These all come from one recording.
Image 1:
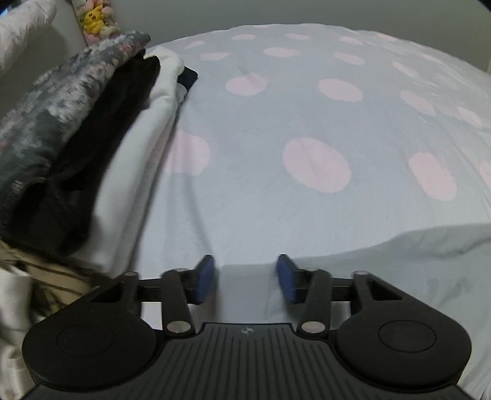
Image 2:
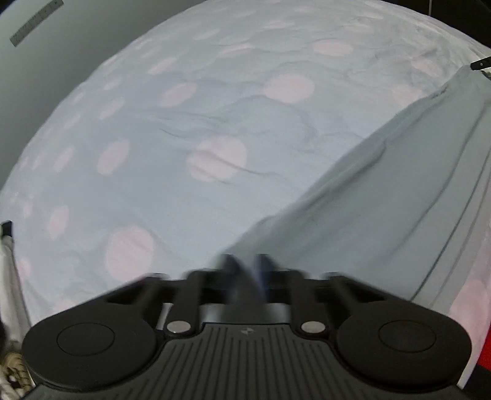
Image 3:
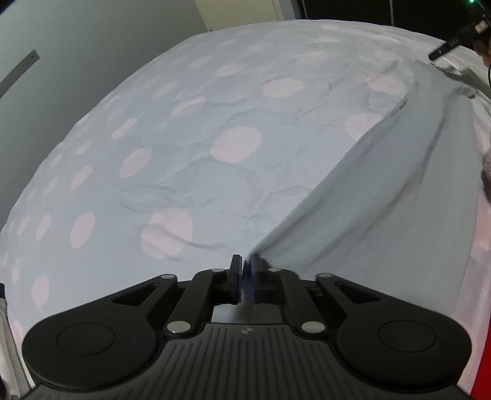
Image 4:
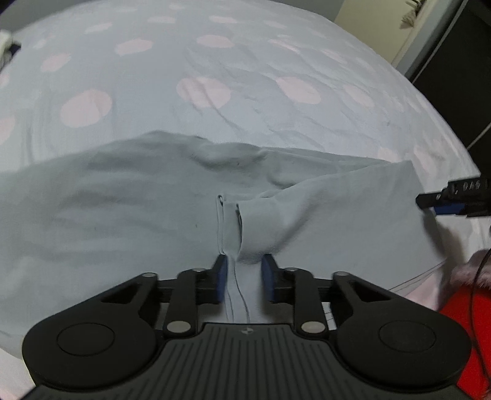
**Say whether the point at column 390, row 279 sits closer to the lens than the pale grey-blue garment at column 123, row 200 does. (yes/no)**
No

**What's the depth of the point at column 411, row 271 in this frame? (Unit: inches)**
7.2 inches

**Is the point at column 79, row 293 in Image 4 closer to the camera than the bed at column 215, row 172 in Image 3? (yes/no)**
Yes

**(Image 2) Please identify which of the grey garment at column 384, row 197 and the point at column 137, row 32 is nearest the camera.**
The grey garment at column 384, row 197

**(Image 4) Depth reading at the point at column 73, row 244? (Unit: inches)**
4.9 inches

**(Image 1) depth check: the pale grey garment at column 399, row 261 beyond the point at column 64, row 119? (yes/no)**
Yes

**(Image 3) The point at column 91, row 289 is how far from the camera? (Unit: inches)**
8.9 inches

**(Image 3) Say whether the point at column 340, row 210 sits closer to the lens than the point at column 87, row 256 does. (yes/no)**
Yes

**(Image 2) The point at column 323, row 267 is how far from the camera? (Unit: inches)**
6.6 inches

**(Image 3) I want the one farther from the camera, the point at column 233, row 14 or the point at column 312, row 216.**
The point at column 233, row 14

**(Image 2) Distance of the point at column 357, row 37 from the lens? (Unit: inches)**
12.4 inches

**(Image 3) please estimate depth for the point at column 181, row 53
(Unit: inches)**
28.4 inches

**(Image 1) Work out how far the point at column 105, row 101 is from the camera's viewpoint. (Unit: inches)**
6.6 inches

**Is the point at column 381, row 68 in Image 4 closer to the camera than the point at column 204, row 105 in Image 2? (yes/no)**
No

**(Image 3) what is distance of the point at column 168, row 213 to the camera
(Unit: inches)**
10.2 inches

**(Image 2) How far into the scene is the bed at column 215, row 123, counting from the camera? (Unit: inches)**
10.9 inches

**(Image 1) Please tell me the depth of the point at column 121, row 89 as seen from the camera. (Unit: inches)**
7.6 inches

